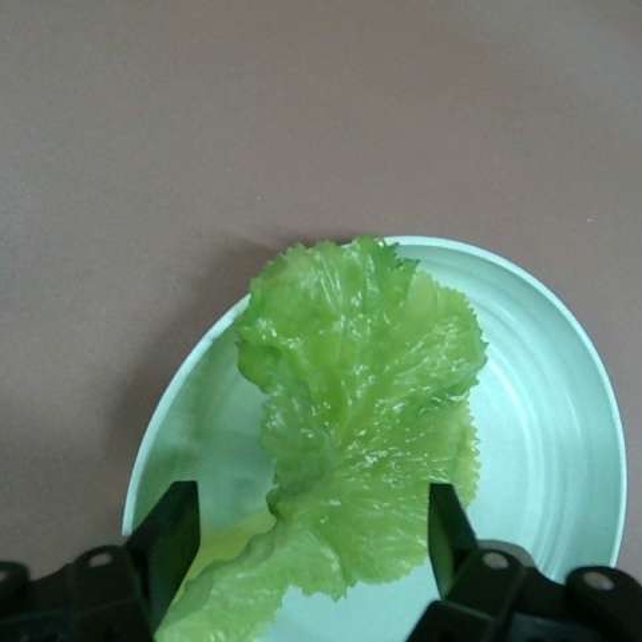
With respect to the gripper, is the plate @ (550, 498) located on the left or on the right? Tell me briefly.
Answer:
Looks like right.
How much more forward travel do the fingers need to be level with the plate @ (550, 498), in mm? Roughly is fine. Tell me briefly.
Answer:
About 62 mm.
